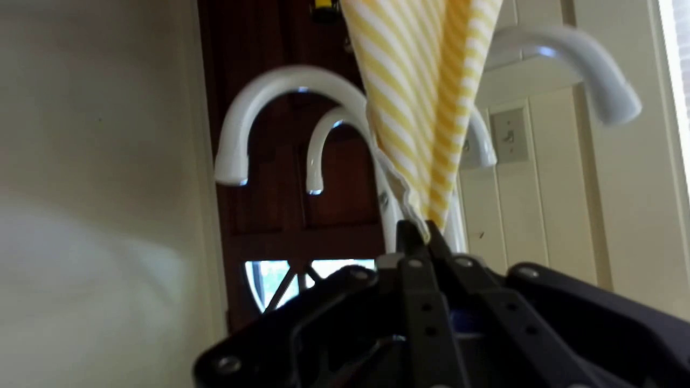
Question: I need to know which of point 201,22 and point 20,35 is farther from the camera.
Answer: Point 201,22

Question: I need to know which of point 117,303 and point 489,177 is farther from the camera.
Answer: Point 117,303

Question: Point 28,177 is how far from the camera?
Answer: 1.23 m

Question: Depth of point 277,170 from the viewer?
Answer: 1.41 m

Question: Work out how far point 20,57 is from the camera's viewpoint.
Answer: 1.29 m

